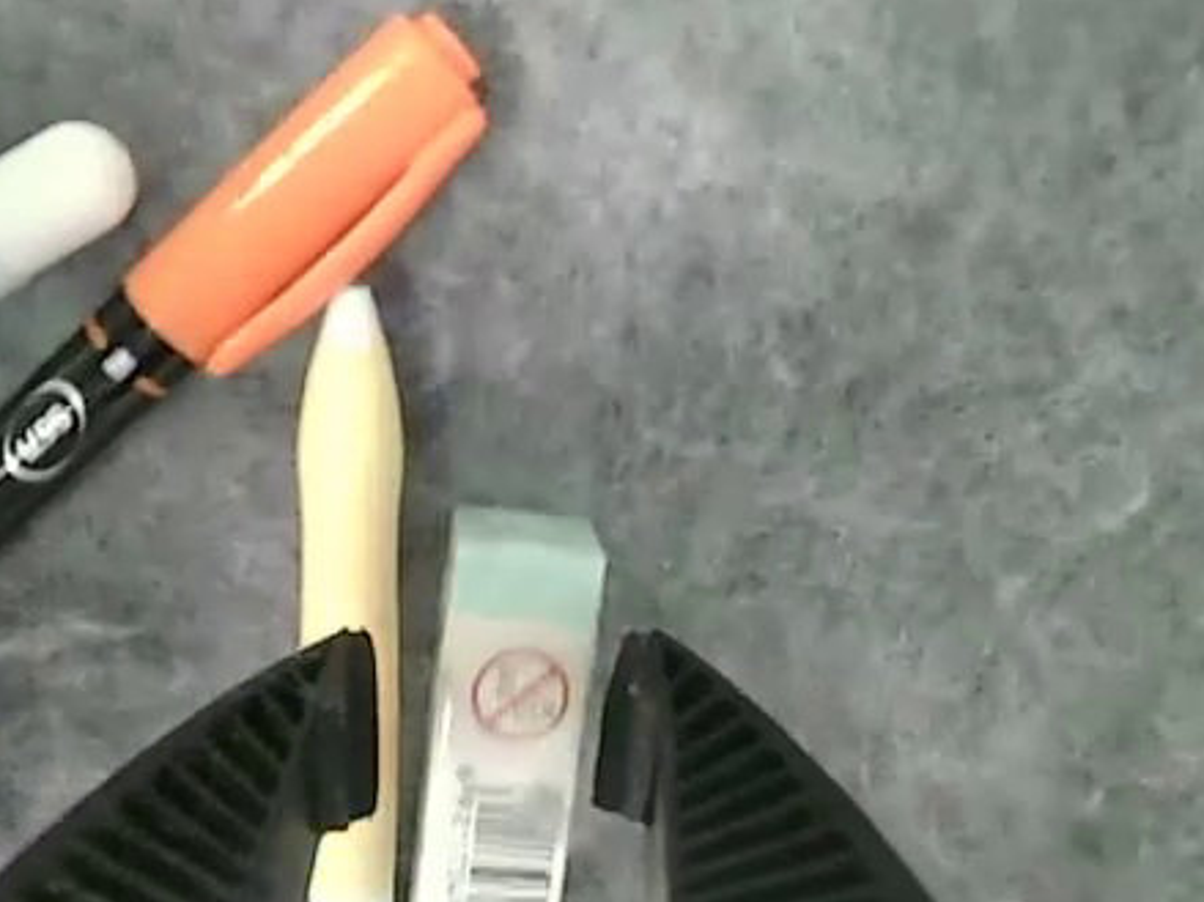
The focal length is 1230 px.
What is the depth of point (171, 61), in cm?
12.8
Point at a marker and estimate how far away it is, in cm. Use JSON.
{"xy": [283, 201], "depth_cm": 12.0}
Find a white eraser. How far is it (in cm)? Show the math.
Pixel: (511, 870)
Opposite edges: (424, 781), (574, 798)
Size in the image = √((574 − 424)² + (798 − 781)²) = 151 px
Actual size ≈ 1.6 cm
Distance = focal length × actual size / size in the image = 1230 × 1.6 / 151 = 13.0 cm
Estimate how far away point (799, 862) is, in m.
0.096
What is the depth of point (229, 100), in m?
0.128
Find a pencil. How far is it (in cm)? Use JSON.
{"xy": [349, 472], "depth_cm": 12.7}
